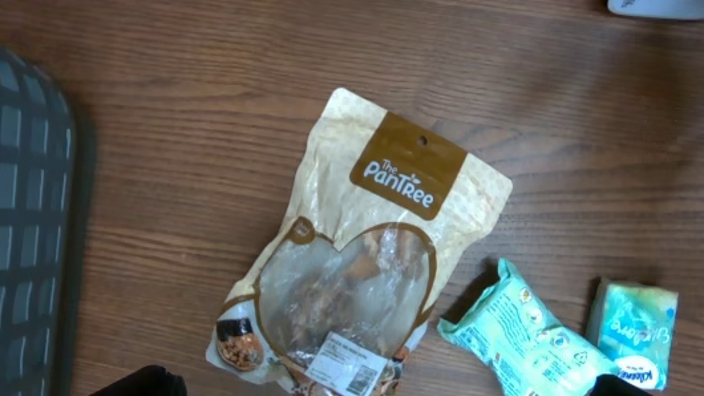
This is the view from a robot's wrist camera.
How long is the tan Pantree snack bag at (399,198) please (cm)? Roughly 21.7 cm.
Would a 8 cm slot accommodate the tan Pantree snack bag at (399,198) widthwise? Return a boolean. false
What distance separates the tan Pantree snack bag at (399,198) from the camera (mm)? It's about 305 mm away.
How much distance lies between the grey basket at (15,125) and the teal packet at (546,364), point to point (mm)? Looks like 373 mm.
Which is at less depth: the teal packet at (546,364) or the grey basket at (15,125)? I'd say the grey basket.
